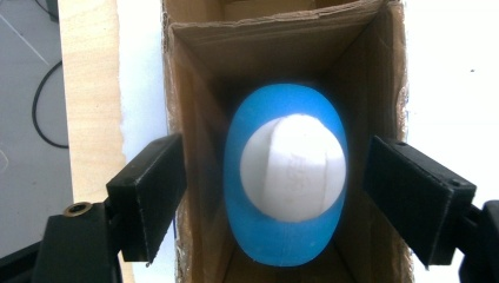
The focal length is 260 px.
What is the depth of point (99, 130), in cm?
30.6
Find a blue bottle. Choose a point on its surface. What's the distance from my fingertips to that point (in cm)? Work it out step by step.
Where the fingertips would meet: at (271, 158), depth ≈ 11.4 cm
Blue bottle: at (285, 235), depth ≈ 10.6 cm
Forward = object depth - fingertip depth = 10.6 - 11.4 = -0.8 cm
Right of the fingertips ≈ 0.5 cm
Down from the fingertips ≈ 3.1 cm
Total distance = sqrt(forward^2 + right^2 + down^2) = sqrt((-0.8)^2 + 0.5^2 + 3.1^2) = 3.2 cm
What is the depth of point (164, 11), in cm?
10.9
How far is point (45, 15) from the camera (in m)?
1.021
